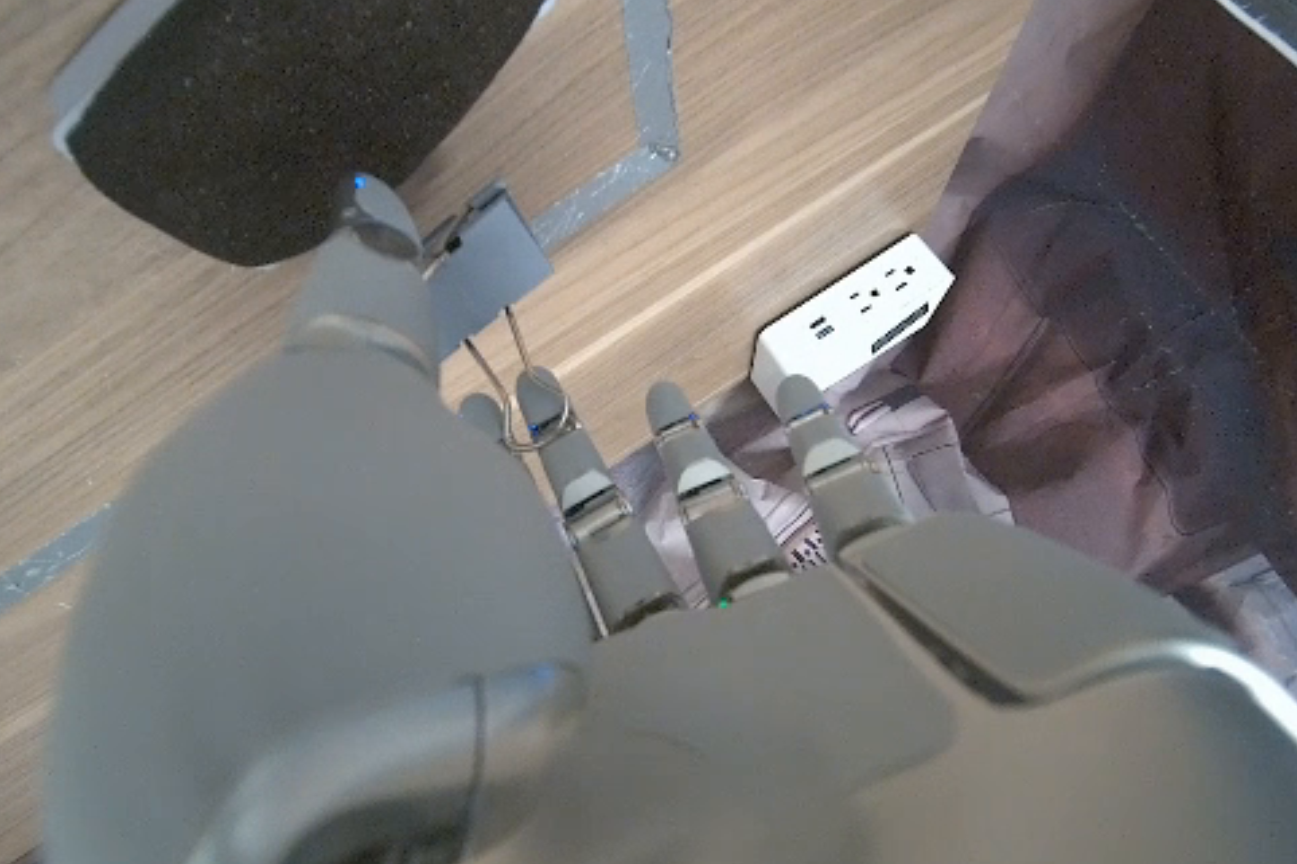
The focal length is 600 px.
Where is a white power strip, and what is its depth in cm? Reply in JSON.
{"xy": [867, 313], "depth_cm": 43.2}
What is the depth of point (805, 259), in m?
0.397
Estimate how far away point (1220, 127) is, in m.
0.438
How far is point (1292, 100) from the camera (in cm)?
40.7
